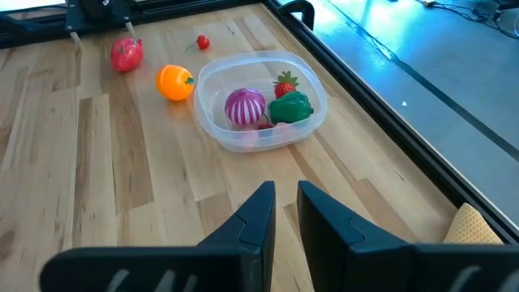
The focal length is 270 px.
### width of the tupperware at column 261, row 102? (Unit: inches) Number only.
7.0

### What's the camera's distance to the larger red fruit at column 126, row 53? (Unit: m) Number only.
0.440

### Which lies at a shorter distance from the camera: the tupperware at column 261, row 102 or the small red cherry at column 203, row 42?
tupperware

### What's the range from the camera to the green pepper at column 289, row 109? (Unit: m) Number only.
0.348

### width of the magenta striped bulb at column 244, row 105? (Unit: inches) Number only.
2.1

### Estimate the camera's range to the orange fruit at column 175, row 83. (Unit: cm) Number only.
38.7

